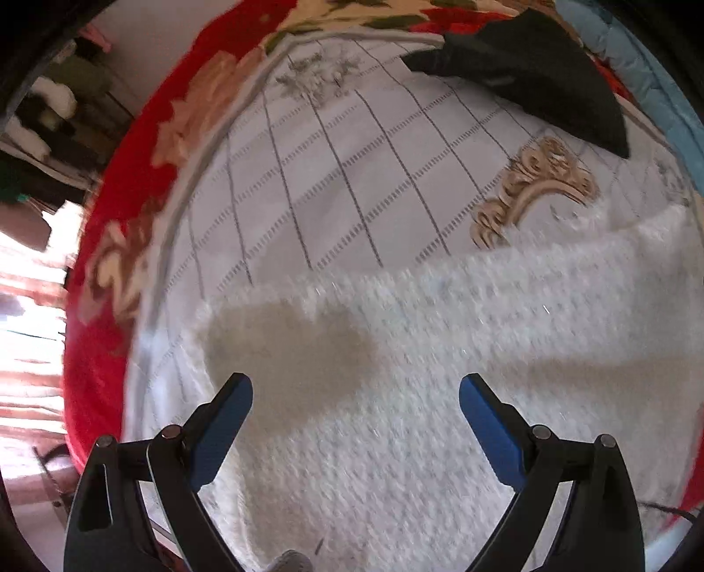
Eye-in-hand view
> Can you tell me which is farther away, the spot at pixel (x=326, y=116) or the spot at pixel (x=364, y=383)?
the spot at pixel (x=326, y=116)
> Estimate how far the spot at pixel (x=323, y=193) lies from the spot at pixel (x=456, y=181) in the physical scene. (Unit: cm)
12.5 cm
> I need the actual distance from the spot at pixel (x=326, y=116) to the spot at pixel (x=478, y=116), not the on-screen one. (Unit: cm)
17.3 cm
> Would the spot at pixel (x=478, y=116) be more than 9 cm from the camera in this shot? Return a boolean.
true
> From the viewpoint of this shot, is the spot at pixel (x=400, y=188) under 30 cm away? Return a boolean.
true
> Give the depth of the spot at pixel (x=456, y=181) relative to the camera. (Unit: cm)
22.0 cm
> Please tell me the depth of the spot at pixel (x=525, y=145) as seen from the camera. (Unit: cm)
21.4 cm
